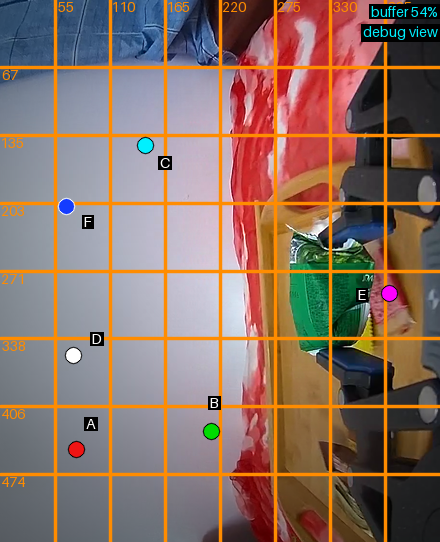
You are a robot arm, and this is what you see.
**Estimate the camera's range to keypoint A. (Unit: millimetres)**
552

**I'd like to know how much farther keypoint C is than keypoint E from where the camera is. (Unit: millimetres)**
353

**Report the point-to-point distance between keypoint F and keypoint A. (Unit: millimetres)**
421

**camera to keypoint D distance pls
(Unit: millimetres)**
553

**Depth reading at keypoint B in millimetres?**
625

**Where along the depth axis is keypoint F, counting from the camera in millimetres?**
545

